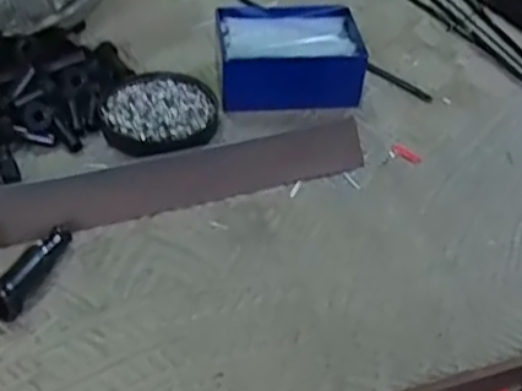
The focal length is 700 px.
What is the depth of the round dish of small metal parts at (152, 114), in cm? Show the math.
Endpoints: (100, 114), (218, 114)
Real span ≈ 8.7 cm
Span in the image = 218 - 100 = 118 px
Distance from the camera = focal length * real span / span in the image = 700 * 8.7 / 118 = 51.6 cm
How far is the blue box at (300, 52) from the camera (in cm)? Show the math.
Endpoints: (219, 58), (368, 58)
Real span ≈ 11.8 cm
Span in the image = 368 - 219 = 149 px
Distance from the camera = focal length * real span / span in the image = 700 * 11.8 / 149 = 55.4 cm
